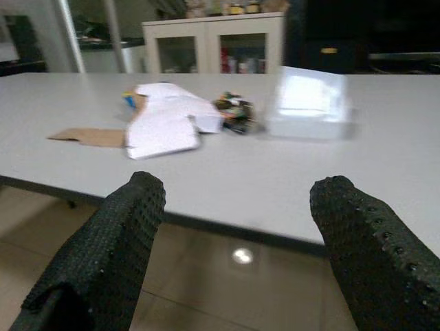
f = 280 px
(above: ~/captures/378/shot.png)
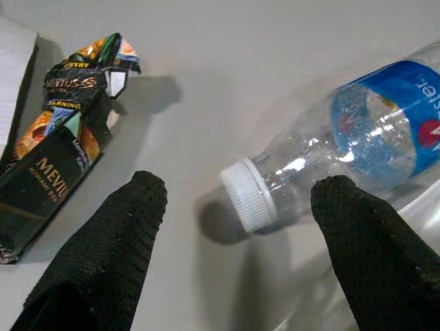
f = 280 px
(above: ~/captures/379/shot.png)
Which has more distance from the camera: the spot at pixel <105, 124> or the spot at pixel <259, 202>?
The spot at pixel <105, 124> sits farther back.
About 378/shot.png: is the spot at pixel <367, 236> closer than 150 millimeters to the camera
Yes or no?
Yes
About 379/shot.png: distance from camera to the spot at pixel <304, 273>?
Estimated at 134 millimeters.
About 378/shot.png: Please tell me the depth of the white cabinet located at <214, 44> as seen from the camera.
It's 1339 millimeters away.
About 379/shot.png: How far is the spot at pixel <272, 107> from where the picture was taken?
It's about 189 millimeters away.
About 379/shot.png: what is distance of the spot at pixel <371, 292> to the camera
I'd say 68 millimeters.
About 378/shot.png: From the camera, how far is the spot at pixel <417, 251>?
It's roughly 61 millimeters from the lens.
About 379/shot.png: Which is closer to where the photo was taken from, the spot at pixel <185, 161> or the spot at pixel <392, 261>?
That would be the spot at pixel <392, 261>.
